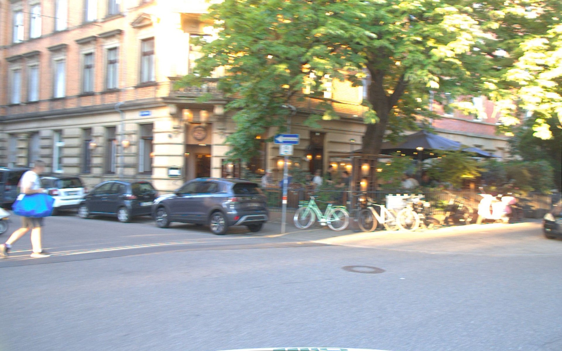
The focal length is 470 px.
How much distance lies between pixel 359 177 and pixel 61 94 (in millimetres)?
18526

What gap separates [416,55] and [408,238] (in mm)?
5370

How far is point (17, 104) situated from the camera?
28559 millimetres

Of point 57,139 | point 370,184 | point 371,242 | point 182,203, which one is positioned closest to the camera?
point 371,242

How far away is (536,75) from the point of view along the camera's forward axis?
1291cm

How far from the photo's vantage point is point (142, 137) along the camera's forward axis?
21.7 meters

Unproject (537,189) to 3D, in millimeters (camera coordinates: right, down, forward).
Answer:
(11769, 775, 22041)

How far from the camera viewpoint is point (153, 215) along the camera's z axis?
17964mm

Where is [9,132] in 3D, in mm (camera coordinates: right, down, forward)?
(-16770, -2324, 28689)

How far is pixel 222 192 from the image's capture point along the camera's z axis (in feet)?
44.9

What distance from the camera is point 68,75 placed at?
25125 millimetres

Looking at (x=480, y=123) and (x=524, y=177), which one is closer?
(x=524, y=177)

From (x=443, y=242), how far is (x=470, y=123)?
19484mm

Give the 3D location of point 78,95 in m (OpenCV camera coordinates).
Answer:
(-10.77, -3.84, 24.59)

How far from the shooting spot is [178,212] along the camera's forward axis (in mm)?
14649

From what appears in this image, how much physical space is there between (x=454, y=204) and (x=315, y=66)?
9632 millimetres

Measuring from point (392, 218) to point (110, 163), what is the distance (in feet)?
48.3

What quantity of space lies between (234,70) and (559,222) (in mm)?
10621

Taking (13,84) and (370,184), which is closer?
(370,184)

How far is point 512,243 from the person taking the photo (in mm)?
13543

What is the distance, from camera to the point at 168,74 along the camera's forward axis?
20408 mm

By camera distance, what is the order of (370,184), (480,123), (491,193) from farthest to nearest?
(480,123) > (491,193) > (370,184)

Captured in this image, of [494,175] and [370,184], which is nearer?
[370,184]
